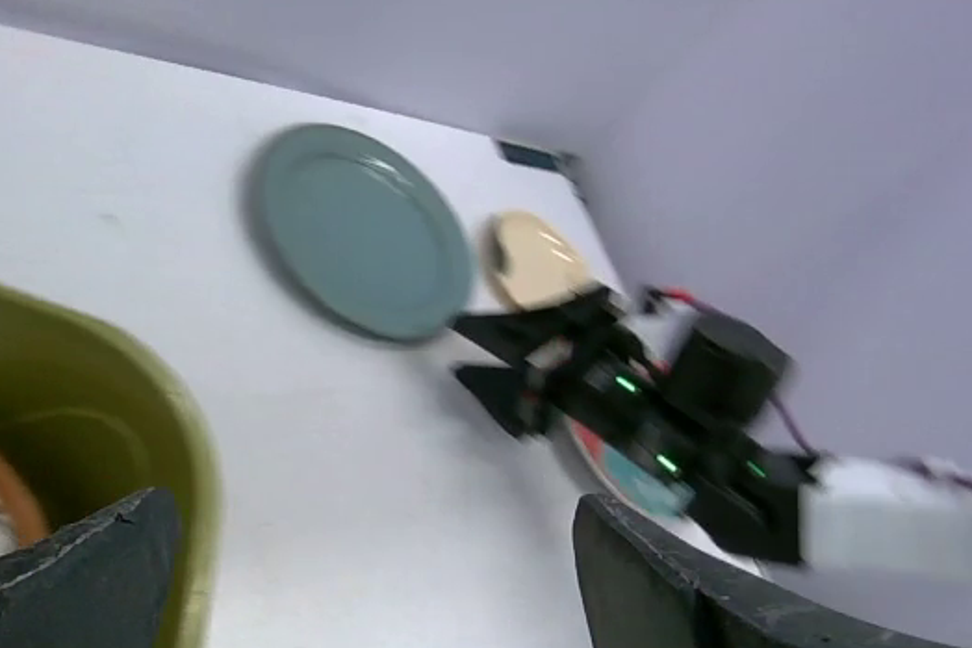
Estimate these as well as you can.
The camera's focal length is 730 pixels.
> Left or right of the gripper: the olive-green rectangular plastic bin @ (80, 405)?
Left for the olive-green rectangular plastic bin @ (80, 405).
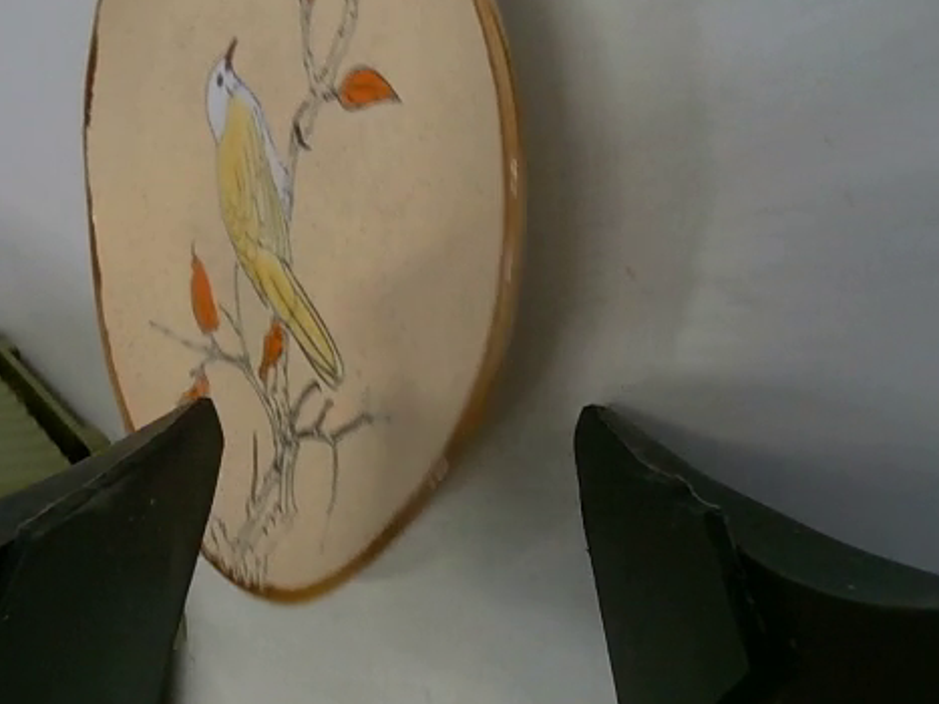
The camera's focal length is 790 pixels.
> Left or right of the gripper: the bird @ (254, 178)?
Left for the bird @ (254, 178).
